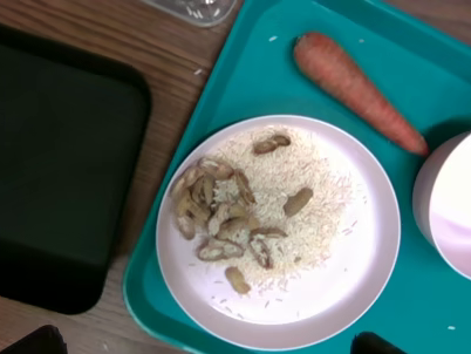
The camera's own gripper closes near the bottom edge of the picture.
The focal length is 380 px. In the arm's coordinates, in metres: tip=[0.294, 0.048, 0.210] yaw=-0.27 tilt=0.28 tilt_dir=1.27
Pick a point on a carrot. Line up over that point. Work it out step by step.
Carrot: at (328, 66)
Going straight down, the gripper lands at: (205, 211)
Error right in the picture: about 0.083 m
Error up in the picture: about 0.104 m
Picture right, in the arm's axes = (cos(yaw), sin(yaw)) = (cos(-0.27), sin(-0.27)) = (0.964, -0.267)
Picture up, in the arm's axes = (-sin(yaw), cos(yaw)) = (0.267, 0.964)
Move = error right * picture right + error up * picture up = 0.083 * (0.964, -0.267) + 0.104 * (0.267, 0.964) = (0.108, 0.078) m
Target = tip + move = (0.294, 0.048) + (0.108, 0.078) = (0.402, 0.126) m
Distance to move = sqrt(0.108^2 + 0.078^2) = 0.133 m
Lined up to begin with (within 0.02 m)? 0.133 >= 0.02, so no
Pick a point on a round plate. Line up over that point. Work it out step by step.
Round plate: at (292, 317)
Going straight down, the gripper lands at: (205, 211)
Error right in the picture: about 0.075 m
Error up in the picture: about -0.092 m
Picture right, in the arm's axes = (cos(yaw), sin(yaw)) = (cos(-0.27), sin(-0.27)) = (0.964, -0.267)
Picture up, in the arm's axes = (-sin(yaw), cos(yaw)) = (0.267, 0.964)
Move = error right * picture right + error up * picture up = 0.075 * (0.964, -0.267) + (-0.092) * (0.267, 0.964) = (0.048, -0.109) m
Target = tip + move = (0.294, 0.048) + (0.048, -0.109) = (0.342, -0.061) m
Distance to move = sqrt(0.048^2 + (-0.109)^2) = 0.119 m
Lined up to begin with (within 0.02 m)? 0.119 >= 0.02, so no
